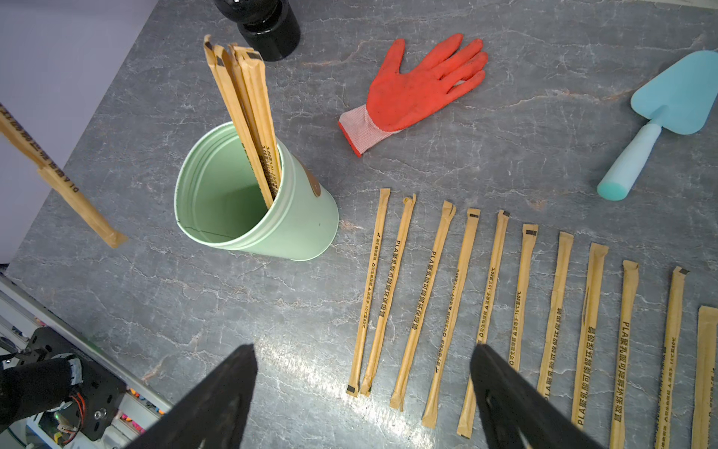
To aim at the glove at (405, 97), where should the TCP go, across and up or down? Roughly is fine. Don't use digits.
right sixty millimetres; up seventy-one millimetres
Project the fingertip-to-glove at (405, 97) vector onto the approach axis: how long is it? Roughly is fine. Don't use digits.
three hundred twenty-nine millimetres
